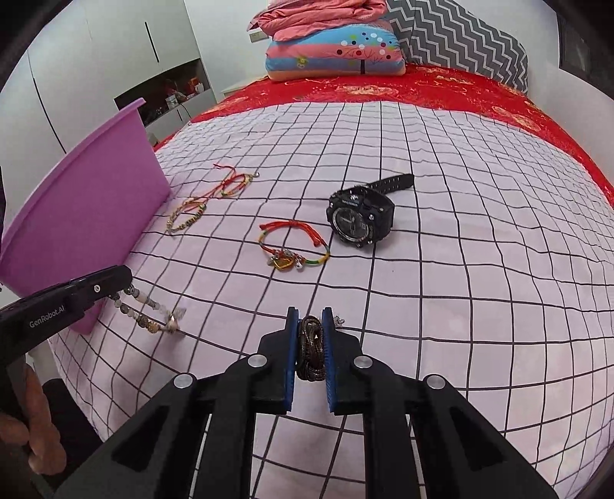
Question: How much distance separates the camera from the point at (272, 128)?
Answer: 0.461m

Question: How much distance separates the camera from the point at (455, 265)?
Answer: 0.199m

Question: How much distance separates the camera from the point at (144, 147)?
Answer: 0.278m

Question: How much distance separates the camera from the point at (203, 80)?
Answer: 1.659m

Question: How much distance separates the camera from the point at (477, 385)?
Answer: 0.131m

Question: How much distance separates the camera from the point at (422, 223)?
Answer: 0.237m

